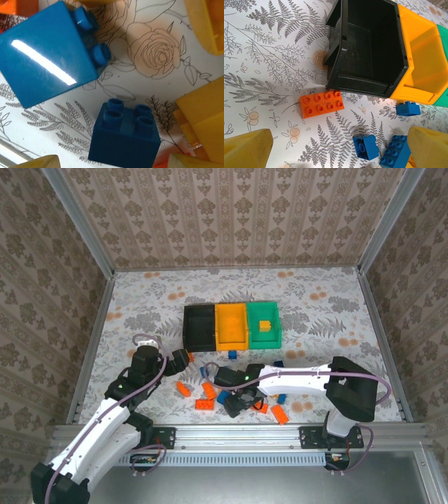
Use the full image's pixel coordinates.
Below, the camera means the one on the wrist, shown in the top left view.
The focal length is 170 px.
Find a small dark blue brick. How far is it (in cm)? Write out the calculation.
Location: (124, 138)
Edges: (93, 127), (160, 142)
Size in pixels = √((160 - 93)² + (142 - 127)²) = 69 px
Actual size ≈ 3.1 cm
Depth = focal length × actual size / size in pixels = 170 × 3.1 / 69 = 7.6 cm
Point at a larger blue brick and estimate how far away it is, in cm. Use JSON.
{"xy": [43, 56], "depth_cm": 6.6}
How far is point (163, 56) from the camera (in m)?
0.092
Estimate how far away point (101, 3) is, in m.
0.084
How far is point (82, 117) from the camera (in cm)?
11.0
